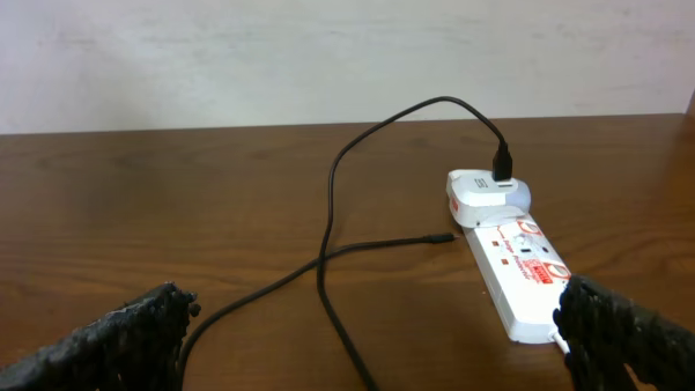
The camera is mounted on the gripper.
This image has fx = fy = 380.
1. If you want to line up with the charger at (331, 200), is it a left or a right move?
The charger at (331, 200) is positioned to the gripper's left.
2. From where this photo was taken, how far away is the charger at (331, 200)?
The charger at (331, 200) sits 41.2 centimeters from the camera.
